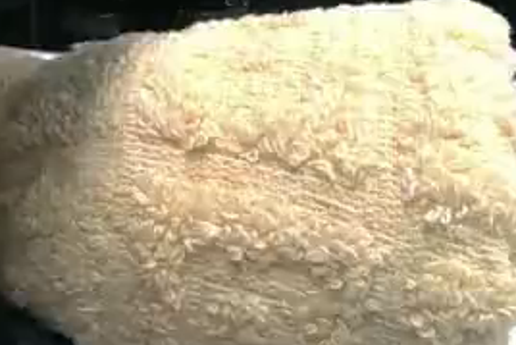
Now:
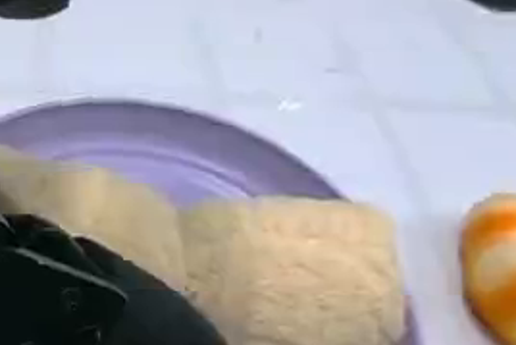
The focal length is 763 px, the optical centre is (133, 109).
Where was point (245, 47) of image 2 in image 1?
hidden
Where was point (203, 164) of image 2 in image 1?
hidden
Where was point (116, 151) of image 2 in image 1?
hidden
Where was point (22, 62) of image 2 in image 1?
hidden
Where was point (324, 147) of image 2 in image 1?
hidden
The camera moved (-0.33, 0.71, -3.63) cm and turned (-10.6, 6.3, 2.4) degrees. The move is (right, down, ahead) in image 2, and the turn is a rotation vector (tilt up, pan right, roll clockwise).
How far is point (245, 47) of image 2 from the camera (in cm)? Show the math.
Match in image 1: hidden, so can't triangulate
Estimated depth ≈ 44.3 cm
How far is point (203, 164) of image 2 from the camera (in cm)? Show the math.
Match in image 1: hidden, so can't triangulate
Estimated depth ≈ 33.6 cm
